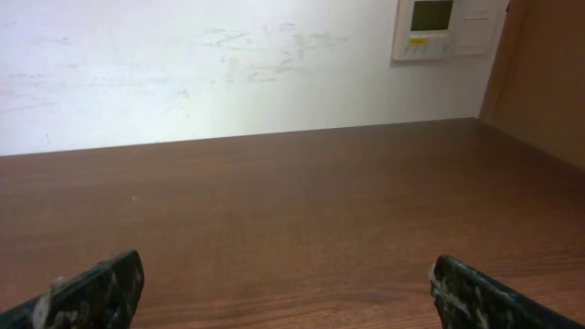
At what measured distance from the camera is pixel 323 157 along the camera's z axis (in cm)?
53.5

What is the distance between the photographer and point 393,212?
0.395m

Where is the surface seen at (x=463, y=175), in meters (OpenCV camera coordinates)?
(0.278, 0.020, 0.472)

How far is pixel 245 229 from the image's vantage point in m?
0.370

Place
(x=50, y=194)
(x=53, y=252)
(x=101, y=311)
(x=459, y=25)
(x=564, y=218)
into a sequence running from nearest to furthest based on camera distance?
1. (x=101, y=311)
2. (x=53, y=252)
3. (x=564, y=218)
4. (x=50, y=194)
5. (x=459, y=25)

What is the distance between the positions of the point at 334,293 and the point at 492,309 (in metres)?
0.236

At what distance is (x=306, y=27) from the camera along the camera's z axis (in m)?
0.549

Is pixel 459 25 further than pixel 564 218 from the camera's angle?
Yes

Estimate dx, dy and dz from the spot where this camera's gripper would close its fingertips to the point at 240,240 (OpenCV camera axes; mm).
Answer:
(-58, 57, 257)

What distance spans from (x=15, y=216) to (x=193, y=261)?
281 mm

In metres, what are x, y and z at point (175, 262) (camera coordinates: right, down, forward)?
(-0.126, 0.109, 0.324)

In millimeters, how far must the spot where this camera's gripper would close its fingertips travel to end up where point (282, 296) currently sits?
213

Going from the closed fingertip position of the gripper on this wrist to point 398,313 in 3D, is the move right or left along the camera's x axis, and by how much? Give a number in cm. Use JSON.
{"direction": "right", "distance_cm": 9.9}

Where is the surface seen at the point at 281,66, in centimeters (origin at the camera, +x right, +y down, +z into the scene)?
(-1.8, -18.7, 57.2)

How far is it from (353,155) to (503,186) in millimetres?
233

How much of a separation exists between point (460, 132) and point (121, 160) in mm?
677

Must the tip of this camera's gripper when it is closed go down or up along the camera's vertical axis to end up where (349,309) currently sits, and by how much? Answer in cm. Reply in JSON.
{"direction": "down", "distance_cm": 10.0}

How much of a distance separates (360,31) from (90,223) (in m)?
0.548

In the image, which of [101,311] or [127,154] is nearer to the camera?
[101,311]

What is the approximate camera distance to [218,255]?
332 mm

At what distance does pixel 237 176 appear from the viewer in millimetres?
482

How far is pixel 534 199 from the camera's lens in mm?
415

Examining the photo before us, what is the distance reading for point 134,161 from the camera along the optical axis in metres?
0.532

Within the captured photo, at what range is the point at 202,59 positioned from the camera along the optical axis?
1.782 ft

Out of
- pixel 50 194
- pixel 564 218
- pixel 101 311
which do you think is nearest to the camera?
pixel 101 311

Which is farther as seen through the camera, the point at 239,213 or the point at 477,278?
the point at 239,213

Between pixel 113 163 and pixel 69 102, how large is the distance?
5.50 inches
